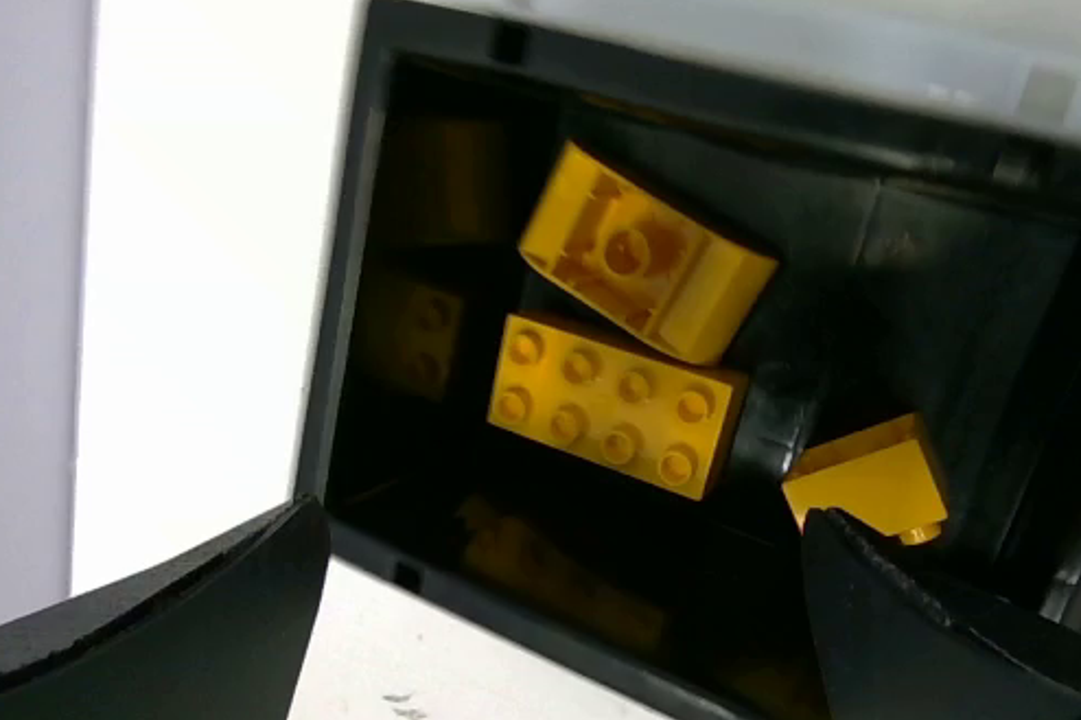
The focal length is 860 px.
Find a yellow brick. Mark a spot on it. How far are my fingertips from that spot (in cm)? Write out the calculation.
Where the fingertips would meet: pixel (562, 521), depth ≈ 14.9 cm
Yellow brick: pixel (640, 414), depth ≈ 21.9 cm
Forward = object depth - fingertip depth = 21.9 - 14.9 = 7.0 cm
Right of the fingertips ≈ 1.7 cm
Down from the fingertips ≈ -1.9 cm
Distance = √(forward² + right² + down²) = √(7.0² + 1.7² + (-1.9)²) = 7.4 cm
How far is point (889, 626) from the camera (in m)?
0.11
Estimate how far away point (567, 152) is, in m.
0.21
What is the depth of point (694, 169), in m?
0.22
